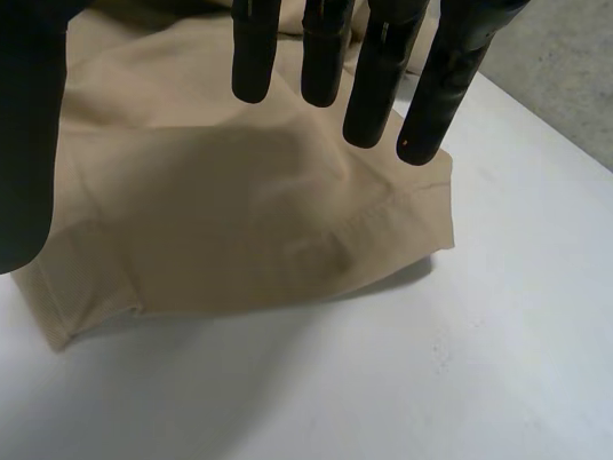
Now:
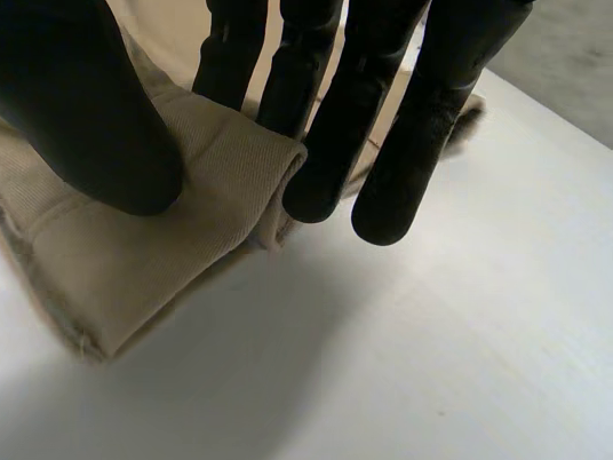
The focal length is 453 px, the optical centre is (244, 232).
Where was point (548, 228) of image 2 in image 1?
[568, 267]
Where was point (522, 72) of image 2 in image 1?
[547, 104]
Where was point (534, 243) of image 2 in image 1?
[554, 281]
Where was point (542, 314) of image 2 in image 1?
[560, 355]
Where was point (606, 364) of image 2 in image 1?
out of view
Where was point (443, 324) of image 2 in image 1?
[464, 361]
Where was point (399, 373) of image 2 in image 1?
[421, 410]
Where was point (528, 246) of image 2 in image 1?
[549, 285]
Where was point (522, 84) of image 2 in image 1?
[546, 115]
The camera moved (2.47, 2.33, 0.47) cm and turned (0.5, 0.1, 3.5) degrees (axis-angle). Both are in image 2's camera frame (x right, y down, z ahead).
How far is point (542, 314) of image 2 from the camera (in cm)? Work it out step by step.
In image 1: (560, 355)
Lens distortion: small
With the camera's turn undone = (560, 355) rotated by (-0.5, -0.1, -3.5) degrees = (567, 340)
Disparity in y = 340 - 314 = 26 px
Pixels from centre = 340 - 232 = 108 px
Depth = (focal length * move down - pixels from centre * move ahead) / disparity = (453 * 2.33 - 108 * 0.47) / 26 = (1055.49 - 50.76) / 26 = 1004.73 / 26 = 38.6 cm
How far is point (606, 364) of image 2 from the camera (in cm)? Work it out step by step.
In image 1: out of view, so can't triangulate
Depth ≈ 36.3 cm
